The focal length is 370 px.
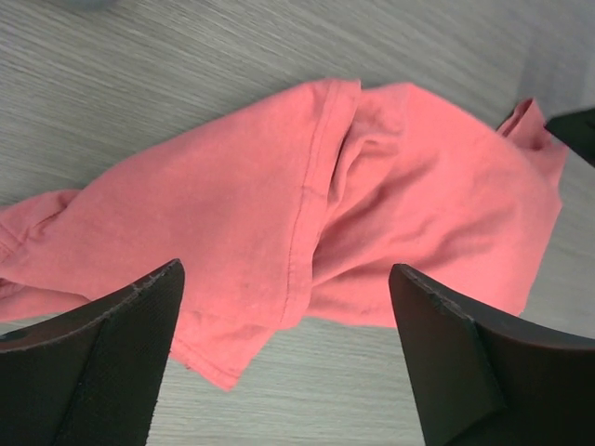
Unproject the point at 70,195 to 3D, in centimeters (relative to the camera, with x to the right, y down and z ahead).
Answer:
(-12.1, -1.6, 19.2)

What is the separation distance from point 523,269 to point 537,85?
198 mm

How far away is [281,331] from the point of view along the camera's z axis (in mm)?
298

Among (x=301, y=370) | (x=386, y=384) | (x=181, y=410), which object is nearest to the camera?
(x=181, y=410)

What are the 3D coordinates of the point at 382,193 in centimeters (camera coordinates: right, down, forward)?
(7.0, -2.6, 30.6)

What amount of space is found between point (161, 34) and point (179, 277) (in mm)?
190

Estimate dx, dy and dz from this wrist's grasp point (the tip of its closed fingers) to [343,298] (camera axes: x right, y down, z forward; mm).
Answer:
(40, 42, 149)

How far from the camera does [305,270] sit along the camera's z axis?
0.865ft

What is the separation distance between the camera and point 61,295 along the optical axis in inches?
7.34

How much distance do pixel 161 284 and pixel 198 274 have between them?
0.102 meters

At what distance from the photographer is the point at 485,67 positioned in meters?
0.355

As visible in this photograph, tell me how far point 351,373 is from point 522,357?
0.931 feet

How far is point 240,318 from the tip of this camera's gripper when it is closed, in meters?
0.107

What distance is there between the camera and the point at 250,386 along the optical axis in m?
0.292

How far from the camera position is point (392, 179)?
0.312 m

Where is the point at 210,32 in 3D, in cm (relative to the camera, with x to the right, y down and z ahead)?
(-6.3, -13.7, 25.9)

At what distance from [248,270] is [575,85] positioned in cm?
42.7

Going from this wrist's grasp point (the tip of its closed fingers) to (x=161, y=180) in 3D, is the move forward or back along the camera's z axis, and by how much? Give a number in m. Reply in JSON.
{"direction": "forward", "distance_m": 0.057}

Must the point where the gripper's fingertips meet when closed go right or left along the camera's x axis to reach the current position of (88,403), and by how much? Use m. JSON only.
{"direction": "left", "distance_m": 0.042}

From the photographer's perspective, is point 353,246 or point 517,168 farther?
point 517,168

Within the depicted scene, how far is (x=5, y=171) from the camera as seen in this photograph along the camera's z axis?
0.222 metres

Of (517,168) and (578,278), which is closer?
(517,168)

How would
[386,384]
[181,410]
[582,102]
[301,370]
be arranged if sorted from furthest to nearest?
[582,102] > [386,384] > [301,370] > [181,410]

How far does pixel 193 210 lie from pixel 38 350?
0.158m

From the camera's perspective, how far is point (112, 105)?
24.0 cm

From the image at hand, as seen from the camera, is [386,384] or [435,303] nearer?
[435,303]

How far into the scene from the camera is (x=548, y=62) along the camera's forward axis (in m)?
0.387
